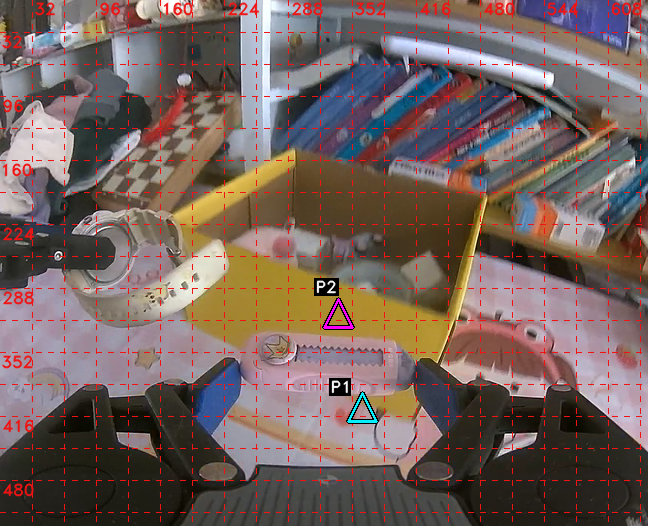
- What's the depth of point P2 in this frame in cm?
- 24.3 cm
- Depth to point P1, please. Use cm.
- 28.5 cm
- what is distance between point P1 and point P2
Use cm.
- 9.8 cm
